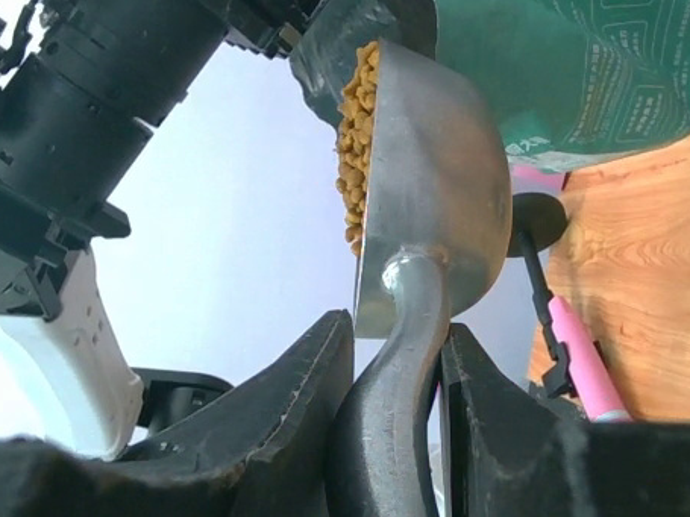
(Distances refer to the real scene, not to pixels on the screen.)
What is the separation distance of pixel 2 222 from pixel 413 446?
25.5 centimetres

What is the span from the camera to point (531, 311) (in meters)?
0.888

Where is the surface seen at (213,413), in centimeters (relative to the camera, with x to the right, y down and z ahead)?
(-1.8, 2.1, 9.2)

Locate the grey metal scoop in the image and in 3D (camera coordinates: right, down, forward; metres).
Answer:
(434, 179), at (0.022, -0.020, 0.160)

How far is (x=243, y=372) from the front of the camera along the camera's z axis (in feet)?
2.811

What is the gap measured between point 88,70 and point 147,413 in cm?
31.5

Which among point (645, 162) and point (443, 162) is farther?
point (645, 162)

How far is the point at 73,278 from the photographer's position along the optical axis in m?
0.355

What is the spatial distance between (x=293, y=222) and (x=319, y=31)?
550mm

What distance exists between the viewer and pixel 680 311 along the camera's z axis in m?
0.520

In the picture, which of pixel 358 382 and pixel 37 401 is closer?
pixel 358 382

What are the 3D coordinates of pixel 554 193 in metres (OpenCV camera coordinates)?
(0.276, -0.086, 0.829)

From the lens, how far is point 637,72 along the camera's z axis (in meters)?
0.303

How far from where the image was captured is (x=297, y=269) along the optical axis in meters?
0.859

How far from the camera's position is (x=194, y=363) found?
0.852 meters

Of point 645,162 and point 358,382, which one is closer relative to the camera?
point 358,382

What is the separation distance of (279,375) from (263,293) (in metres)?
0.757

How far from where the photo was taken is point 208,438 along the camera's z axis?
80 mm
